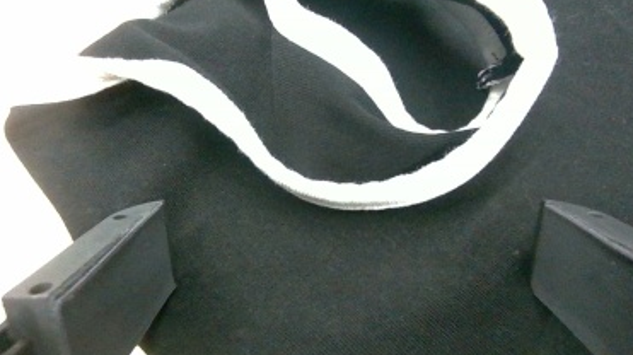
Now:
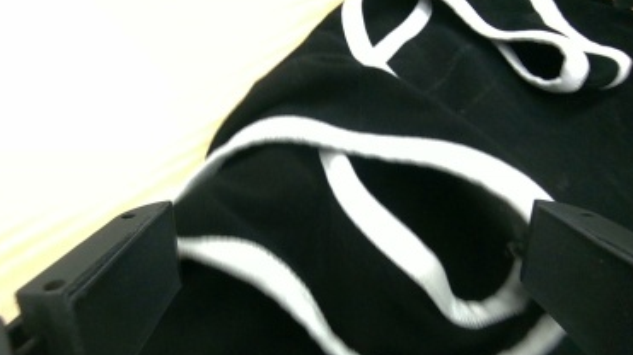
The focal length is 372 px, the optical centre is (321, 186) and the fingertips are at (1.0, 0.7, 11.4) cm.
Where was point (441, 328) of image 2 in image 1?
[390, 133]
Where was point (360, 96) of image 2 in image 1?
out of view
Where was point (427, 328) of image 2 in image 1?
[374, 135]
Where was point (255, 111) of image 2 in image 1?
out of view
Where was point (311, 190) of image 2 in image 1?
[249, 25]
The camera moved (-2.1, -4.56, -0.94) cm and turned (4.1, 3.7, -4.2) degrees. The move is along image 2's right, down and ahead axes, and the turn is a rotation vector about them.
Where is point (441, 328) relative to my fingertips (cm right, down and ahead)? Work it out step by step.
In image 1: (390, 133)
Lens distortion: small
Corrected for the turn = (390, 133) rotated by (-4.1, -3.7, 4.2) degrees = (368, 165)
Parallax in y = 165 - 328 = -163 px
Pixels from centre = 165 - 186 = -21 px
Depth = (focal length * move down - pixels from centre * move ahead) / parallax = (372 * (-4.56) - (-21) * (-0.94)) / (-163) = (-1696.32 - 19.74) / (-163) = -1716.06 / (-163) = 10.5 cm
Right of the camera = (x - centre x) * depth / focal length = (441 - 321) * 10.5 / 372 = 3.4 cm
Down from the camera = (y - centre y) * depth / focal length = (328 - 186) * 10.5 / 372 = 4.0 cm
From the fingertips = (right, down, depth) - fingertips = (3.4, 4.0, 10.5) - (1.0, 0.7, 11.4) = (2.4, 3.3, -0.9) cm
Between the fingers? no
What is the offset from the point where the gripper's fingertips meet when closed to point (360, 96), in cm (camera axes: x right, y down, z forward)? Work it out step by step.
In image 1: out of view, so can't triangulate
Estimated depth ~ 13.0 cm
Right of the camera = (x - centre x) * depth / focal length = (360 - 321) * 13.0 / 372 = 1.4 cm
Down from the camera = (y - centre y) * depth / focal length = (96 - 186) * 13.0 / 372 = -3.1 cm
From the fingertips = (right, down, depth) - fingertips = (1.4, -3.1, 13.0) - (1.0, 0.7, 11.4) = (0.4, -3.8, 1.6) cm
Between the fingers? no
